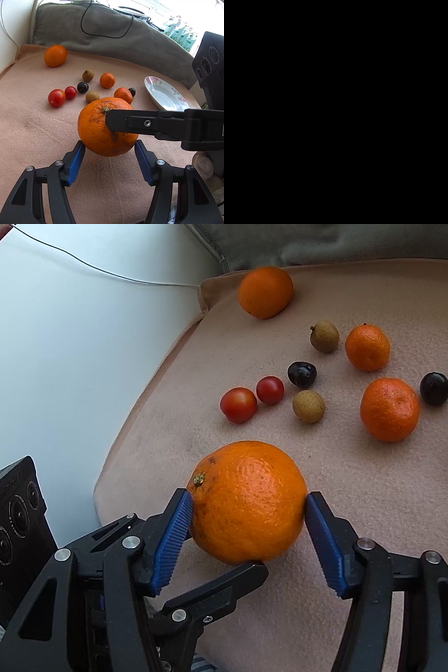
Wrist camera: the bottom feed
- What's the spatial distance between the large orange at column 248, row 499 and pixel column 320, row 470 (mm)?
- About 75 mm.
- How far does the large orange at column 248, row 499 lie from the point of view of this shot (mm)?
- About 107 mm.
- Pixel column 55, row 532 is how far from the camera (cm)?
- About 33.4 cm.
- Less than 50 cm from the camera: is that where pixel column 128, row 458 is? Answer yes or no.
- Yes.
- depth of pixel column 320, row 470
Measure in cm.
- About 15.7 cm.
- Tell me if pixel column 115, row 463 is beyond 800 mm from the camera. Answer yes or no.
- No.
